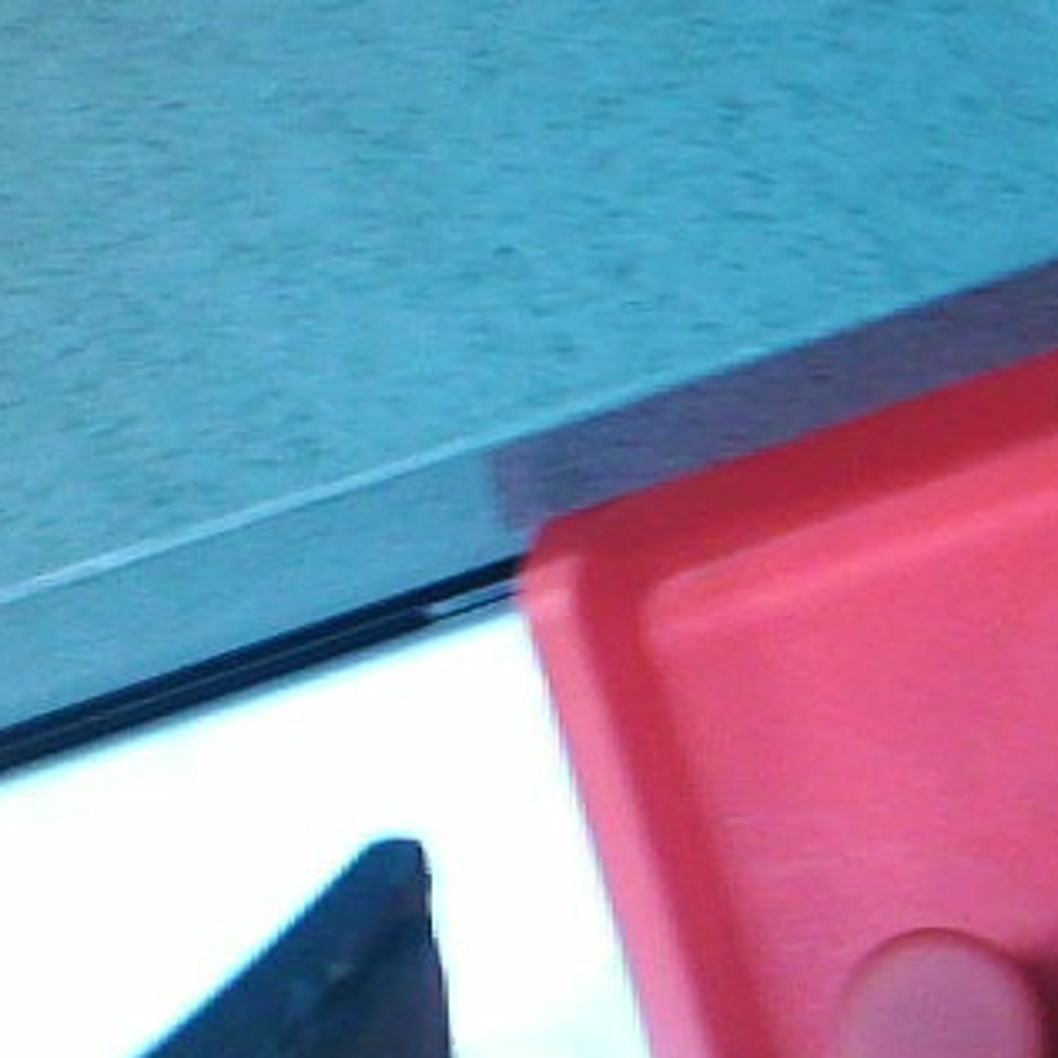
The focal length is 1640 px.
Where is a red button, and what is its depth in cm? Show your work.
Pixel: (939, 1029)
Opposite edges: (845, 1039), (1046, 1039)
Size in pixels = 1046 − 845 = 201 px
True size ≈ 3.5 cm
Depth = focal length × true size ÷ size in pixels = 1640 × 3.5 ÷ 201 = 28.6 cm
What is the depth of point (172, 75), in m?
0.394
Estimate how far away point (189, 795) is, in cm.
41.9
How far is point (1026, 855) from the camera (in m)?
0.381
